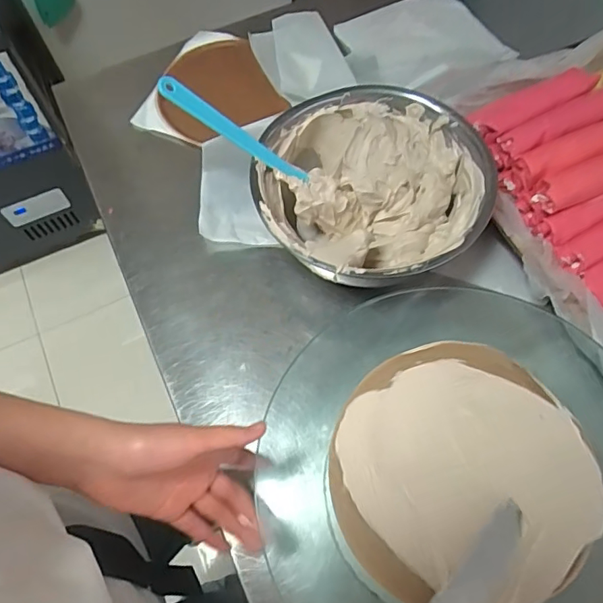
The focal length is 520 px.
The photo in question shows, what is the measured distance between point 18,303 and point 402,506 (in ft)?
4.411

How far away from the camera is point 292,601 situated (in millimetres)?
440

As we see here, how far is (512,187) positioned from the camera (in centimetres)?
57.7

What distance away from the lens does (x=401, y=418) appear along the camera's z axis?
0.407 metres

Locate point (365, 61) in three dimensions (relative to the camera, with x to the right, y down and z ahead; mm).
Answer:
(84, -316, 676)

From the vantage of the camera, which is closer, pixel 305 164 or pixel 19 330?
pixel 305 164

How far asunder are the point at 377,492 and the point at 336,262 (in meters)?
0.201

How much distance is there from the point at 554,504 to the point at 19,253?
143.1 centimetres

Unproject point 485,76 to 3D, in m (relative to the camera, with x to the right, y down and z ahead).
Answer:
(0.217, -0.265, 0.608)

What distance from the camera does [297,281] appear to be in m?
0.563

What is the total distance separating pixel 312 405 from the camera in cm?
50.6

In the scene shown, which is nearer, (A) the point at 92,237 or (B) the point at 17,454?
(B) the point at 17,454

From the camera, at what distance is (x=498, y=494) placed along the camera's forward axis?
0.379 m

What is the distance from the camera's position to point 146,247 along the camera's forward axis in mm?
596

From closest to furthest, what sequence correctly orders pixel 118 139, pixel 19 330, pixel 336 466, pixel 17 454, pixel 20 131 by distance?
pixel 17 454
pixel 336 466
pixel 118 139
pixel 20 131
pixel 19 330

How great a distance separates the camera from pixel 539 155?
0.546 meters

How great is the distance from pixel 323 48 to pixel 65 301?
1054 millimetres

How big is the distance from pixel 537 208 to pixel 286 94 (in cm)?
32.7

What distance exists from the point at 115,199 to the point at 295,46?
0.312m

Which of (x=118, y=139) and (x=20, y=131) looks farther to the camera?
(x=20, y=131)

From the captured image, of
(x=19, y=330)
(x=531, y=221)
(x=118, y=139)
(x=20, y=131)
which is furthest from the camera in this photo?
(x=19, y=330)

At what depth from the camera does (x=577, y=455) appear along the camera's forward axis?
0.379 meters

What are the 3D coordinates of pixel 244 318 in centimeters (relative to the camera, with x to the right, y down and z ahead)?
(-6.1, 1.8, 54.7)
